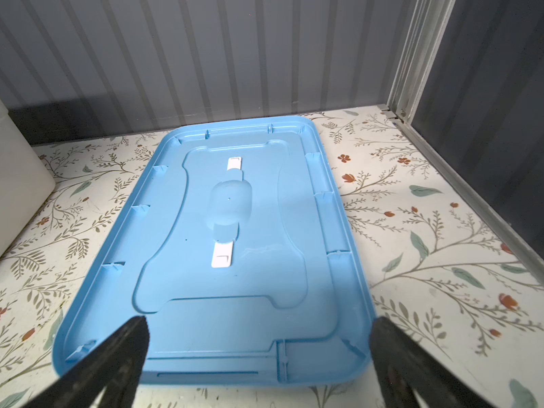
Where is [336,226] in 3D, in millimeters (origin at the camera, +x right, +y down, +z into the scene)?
(65, 21, 239)

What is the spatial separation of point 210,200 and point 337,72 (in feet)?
1.06

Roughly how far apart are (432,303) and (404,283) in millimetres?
22

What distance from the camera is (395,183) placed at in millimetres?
283

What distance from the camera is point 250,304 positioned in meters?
0.19

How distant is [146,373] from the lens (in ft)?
0.53

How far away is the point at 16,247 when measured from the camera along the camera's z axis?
25.0cm

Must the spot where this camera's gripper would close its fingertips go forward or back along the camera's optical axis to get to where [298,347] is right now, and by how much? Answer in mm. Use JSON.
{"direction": "forward", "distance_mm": 75}

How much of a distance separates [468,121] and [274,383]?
388mm

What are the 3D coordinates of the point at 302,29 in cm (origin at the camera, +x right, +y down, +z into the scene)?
(4.8, -26.3, 36.6)

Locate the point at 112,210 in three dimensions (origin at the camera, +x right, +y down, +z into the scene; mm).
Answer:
(-206, 7, 282)

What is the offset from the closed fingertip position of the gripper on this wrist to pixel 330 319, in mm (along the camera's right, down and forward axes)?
(51, 35, 87)

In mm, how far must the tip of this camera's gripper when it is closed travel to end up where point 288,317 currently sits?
97

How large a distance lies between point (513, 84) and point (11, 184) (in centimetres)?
58.5

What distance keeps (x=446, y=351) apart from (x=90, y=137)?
620mm

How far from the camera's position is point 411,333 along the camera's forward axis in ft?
0.58

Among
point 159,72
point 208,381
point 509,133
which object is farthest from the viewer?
point 159,72

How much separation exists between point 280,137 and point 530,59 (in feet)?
0.92

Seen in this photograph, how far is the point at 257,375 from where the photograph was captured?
15.8cm

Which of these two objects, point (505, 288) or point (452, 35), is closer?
point (505, 288)

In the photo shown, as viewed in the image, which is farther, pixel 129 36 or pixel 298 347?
pixel 129 36

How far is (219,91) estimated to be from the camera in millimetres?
419

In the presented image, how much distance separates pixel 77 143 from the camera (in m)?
0.40

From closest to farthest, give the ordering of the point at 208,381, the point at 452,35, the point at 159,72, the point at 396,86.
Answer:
the point at 208,381 → the point at 452,35 → the point at 159,72 → the point at 396,86

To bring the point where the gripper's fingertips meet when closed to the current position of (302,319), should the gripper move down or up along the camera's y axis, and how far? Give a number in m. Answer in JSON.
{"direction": "down", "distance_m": 0.036}

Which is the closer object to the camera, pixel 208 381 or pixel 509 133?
pixel 208 381

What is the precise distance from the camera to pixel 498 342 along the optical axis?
0.563 ft
